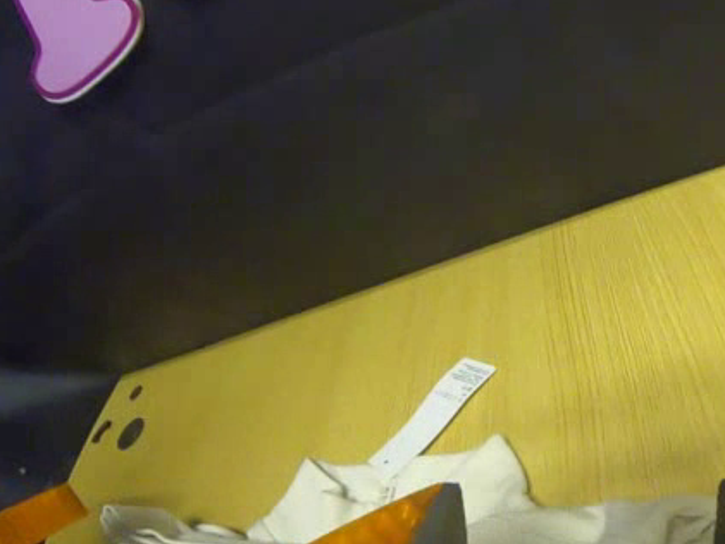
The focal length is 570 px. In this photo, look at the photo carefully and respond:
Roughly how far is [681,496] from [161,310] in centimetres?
54.9

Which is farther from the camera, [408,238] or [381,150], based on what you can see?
[408,238]

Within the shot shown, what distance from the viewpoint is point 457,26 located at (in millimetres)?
333

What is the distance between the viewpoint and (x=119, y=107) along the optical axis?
15.54 inches

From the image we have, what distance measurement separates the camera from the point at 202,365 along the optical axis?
0.678 m

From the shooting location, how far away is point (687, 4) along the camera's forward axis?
11.56 inches

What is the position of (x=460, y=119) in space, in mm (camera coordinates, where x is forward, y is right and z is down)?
(394, 68, -128)

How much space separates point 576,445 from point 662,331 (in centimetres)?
10.4

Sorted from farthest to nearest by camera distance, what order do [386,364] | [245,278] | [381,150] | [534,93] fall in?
[245,278] > [386,364] > [381,150] > [534,93]

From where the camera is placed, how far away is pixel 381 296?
556 mm

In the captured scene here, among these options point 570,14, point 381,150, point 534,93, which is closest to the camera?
point 570,14

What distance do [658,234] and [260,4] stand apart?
14.10 inches

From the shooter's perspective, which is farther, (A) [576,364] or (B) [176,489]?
(B) [176,489]

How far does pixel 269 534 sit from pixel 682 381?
30.9 centimetres

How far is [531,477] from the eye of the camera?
29.3cm

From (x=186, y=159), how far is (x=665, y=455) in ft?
1.359

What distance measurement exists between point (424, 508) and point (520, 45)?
331 mm

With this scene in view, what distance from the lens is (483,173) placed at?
434 mm

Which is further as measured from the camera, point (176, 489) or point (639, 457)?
point (176, 489)

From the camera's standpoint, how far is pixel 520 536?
243 millimetres

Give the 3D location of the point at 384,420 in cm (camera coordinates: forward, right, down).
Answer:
(41.1, 1.1, 12.6)

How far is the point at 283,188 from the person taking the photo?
0.458 meters

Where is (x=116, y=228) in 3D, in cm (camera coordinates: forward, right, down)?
(49.7, -24.3, -4.3)
